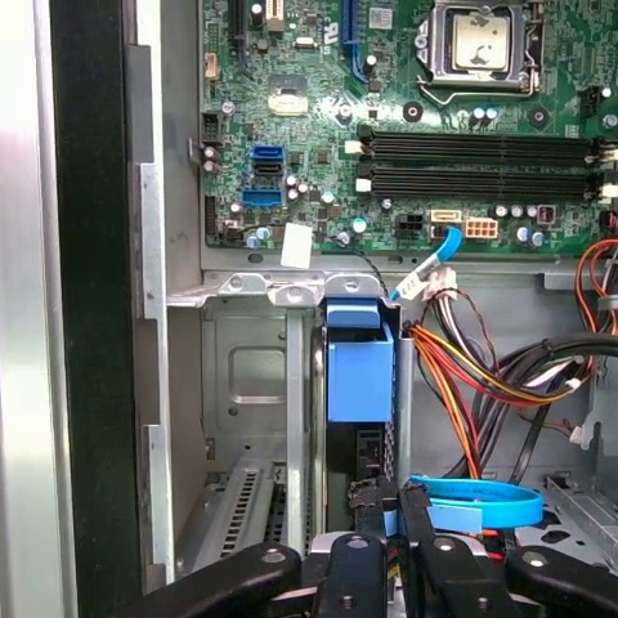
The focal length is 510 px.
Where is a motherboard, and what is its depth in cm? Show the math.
Pixel: (376, 122)
Opposite edges: (203, 122), (617, 128)
Span in pixels = √((617 - 203)² + (128 - 122)²) = 414 px
Physical span ≈ 24.6 cm
Distance = focal length × physical span / span in pixels = 510 × 24.6 / 414 = 30.3 cm
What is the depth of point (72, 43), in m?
0.135
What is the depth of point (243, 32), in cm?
28.6
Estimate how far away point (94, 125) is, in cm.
13.8
